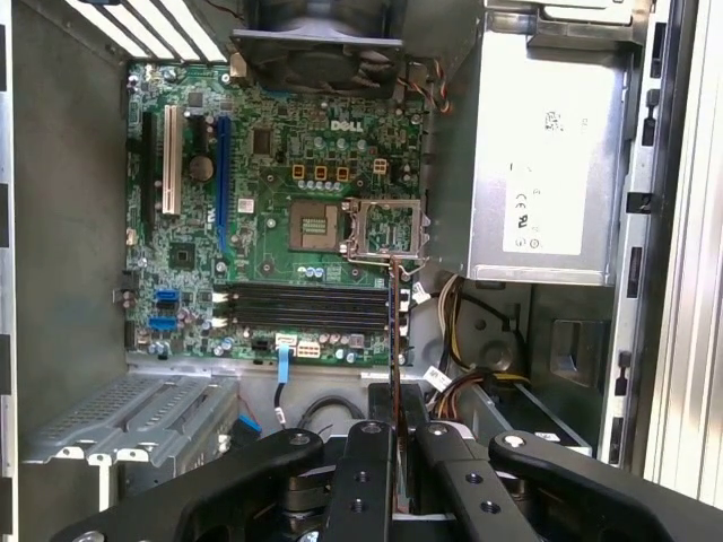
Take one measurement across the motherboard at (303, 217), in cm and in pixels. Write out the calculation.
Real span ≈ 24.8 cm
Edges: (127, 209), (424, 224)
Apparent span = √((424 − 127)² + (224 − 209)²) = 297 px
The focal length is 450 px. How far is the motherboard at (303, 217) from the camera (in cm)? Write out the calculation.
Distance = focal length × real span / apparent span = 450 × 24.8 / 297 = 37.6 cm
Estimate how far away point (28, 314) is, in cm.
26.7
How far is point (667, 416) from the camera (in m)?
0.232
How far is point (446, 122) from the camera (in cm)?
31.8
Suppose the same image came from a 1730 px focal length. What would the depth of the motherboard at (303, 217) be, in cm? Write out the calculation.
Distance = focal length × real span / apparent span = 1730 × 24.8 / 297 = 144.5 cm
